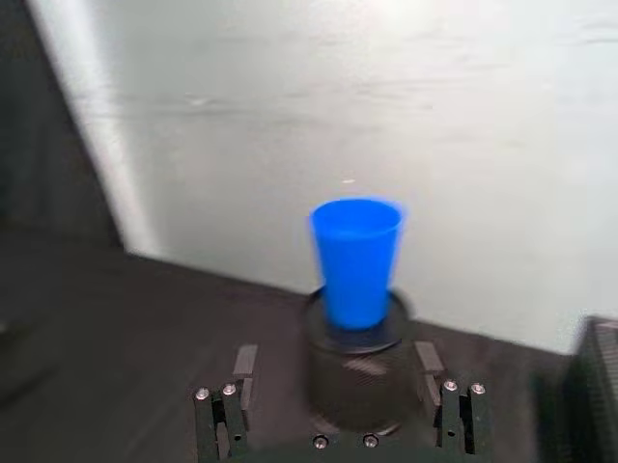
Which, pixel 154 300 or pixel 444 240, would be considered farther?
pixel 444 240

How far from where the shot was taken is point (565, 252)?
59.9 cm

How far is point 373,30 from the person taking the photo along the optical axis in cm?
57.2

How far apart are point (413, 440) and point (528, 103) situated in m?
0.475

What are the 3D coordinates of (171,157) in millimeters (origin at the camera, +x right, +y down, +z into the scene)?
(-306, -167, 851)

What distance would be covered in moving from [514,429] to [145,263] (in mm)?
488

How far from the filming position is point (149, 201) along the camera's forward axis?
948mm

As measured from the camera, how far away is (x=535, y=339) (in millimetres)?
692

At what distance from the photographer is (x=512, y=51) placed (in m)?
0.512

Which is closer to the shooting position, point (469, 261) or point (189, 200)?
point (469, 261)

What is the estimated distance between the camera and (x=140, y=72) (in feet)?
2.569

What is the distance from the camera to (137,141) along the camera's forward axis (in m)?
0.871

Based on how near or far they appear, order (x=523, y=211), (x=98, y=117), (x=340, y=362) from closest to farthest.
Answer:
(x=340, y=362) < (x=523, y=211) < (x=98, y=117)

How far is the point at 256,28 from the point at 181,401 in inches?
23.07

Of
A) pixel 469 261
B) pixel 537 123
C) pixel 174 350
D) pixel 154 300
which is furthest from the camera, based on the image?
pixel 469 261

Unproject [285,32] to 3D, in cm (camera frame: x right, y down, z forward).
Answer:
(-3.7, -33.2, 62.6)

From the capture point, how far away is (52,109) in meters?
0.764

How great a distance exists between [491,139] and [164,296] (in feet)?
1.698

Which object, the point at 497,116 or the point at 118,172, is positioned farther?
the point at 118,172

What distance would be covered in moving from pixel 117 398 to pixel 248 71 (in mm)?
562

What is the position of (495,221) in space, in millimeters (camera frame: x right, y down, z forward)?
(309, -18, 622)

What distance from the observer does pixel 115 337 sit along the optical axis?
42.2 cm

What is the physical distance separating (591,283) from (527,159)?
0.233m
